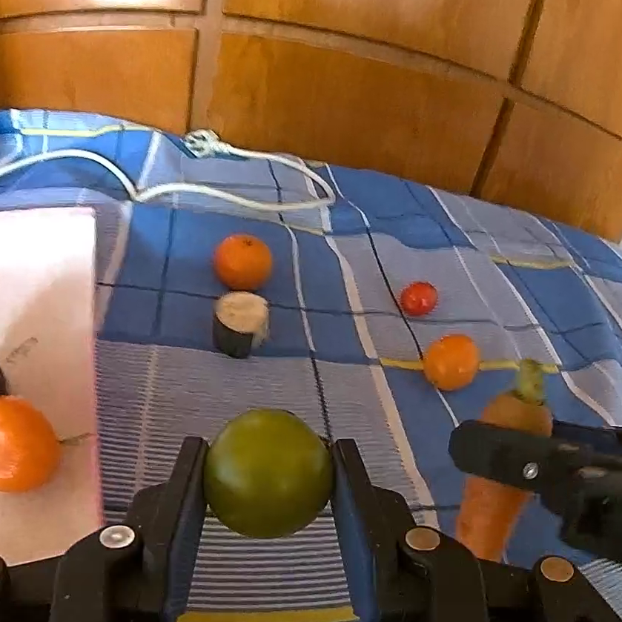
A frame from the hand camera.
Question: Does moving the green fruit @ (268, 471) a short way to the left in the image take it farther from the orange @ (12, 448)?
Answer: no

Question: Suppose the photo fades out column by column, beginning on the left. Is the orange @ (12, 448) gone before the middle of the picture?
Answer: yes

